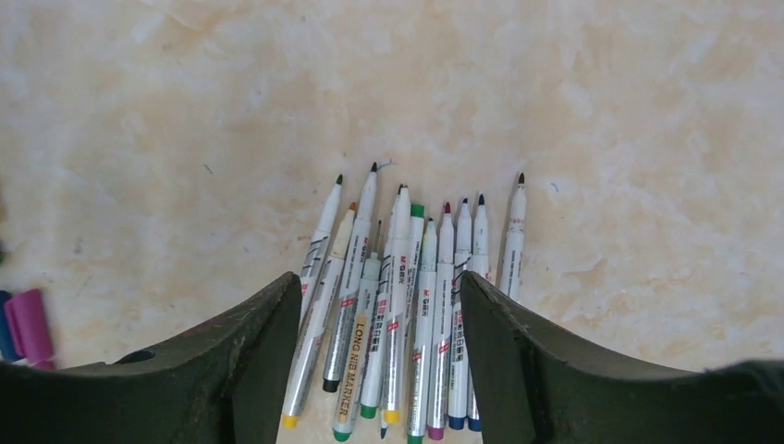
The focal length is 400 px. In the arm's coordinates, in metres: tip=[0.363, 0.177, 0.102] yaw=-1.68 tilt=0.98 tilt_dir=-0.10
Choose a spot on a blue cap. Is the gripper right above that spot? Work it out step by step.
Blue cap: pixel (456, 421)
Where the gripper would land: (384, 276)
Error right in the picture: about 0.040 m
Error up in the picture: about -0.081 m
Picture right, in the arm's axes = (cos(yaw), sin(yaw)) = (cos(-1.68), sin(-1.68)) = (-0.109, -0.994)
Picture up, in the arm's axes = (-sin(yaw), cos(yaw)) = (0.994, -0.109)
Move = error right * picture right + error up * picture up = 0.040 * (-0.109, -0.994) + (-0.081) * (0.994, -0.109) = (-0.085, -0.031) m
Target = tip + move = (0.363, 0.177) + (-0.085, -0.031) = (0.278, 0.146) m
Length of the move = sqrt((-0.085)^2 + (-0.031)^2) = 0.090 m
Lined up (within 0.02 m)? 0.090 >= 0.02, so no
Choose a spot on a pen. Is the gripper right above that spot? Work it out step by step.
Pen: pixel (312, 330)
Where the gripper would land: (384, 276)
Error right in the picture: about -0.042 m
Error up in the picture: about -0.031 m
Picture right, in the arm's axes = (cos(yaw), sin(yaw)) = (cos(-1.68), sin(-1.68)) = (-0.109, -0.994)
Picture up, in the arm's axes = (-sin(yaw), cos(yaw)) = (0.994, -0.109)
Move = error right * picture right + error up * picture up = -0.042 * (-0.109, -0.994) + (-0.031) * (0.994, -0.109) = (-0.026, 0.045) m
Target = tip + move = (0.363, 0.177) + (-0.026, 0.045) = (0.337, 0.222) m
Length of the move = sqrt((-0.026)^2 + 0.045^2) = 0.052 m
Lined up (within 0.02 m)? 0.052 >= 0.02, so no
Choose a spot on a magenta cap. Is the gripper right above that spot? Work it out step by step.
Magenta cap: pixel (25, 314)
Where the gripper would land: (384, 276)
Error right in the picture: about -0.210 m
Error up in the picture: about -0.024 m
Picture right, in the arm's axes = (cos(yaw), sin(yaw)) = (cos(-1.68), sin(-1.68)) = (-0.109, -0.994)
Picture up, in the arm's axes = (-sin(yaw), cos(yaw)) = (0.994, -0.109)
Move = error right * picture right + error up * picture up = -0.210 * (-0.109, -0.994) + (-0.024) * (0.994, -0.109) = (-0.001, 0.211) m
Target = tip + move = (0.363, 0.177) + (-0.001, 0.211) = (0.362, 0.388) m
Length of the move = sqrt((-0.001)^2 + 0.211^2) = 0.211 m
Lined up (within 0.02 m)? 0.211 >= 0.02, so no
